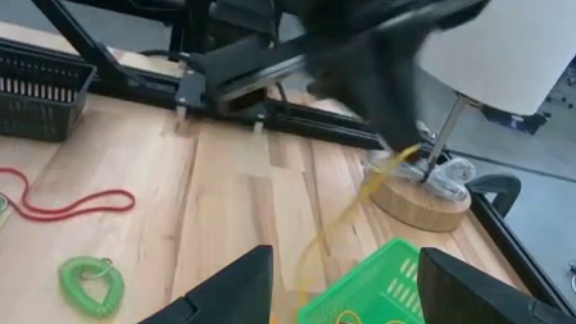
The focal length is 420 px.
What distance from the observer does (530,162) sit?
10.794ft

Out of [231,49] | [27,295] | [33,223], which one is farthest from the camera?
[33,223]

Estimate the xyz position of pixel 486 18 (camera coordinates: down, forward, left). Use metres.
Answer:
(-0.139, 0.400, -0.193)

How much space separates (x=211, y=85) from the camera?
0.22 meters

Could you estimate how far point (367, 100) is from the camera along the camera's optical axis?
23.1 centimetres

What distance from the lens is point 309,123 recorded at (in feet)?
2.09

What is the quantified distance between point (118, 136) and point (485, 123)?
154.61 inches

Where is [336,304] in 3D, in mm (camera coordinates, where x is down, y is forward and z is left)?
(109, 310, -37)

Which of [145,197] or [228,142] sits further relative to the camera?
[228,142]

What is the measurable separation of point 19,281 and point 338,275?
0.839ft

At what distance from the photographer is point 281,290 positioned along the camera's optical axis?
0.36 meters

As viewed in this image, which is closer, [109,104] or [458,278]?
[458,278]

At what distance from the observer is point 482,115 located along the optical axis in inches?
157.48

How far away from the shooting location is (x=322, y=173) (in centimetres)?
55.1

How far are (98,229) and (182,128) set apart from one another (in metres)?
0.22

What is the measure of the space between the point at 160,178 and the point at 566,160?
4077 mm

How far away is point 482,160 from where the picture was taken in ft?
9.96
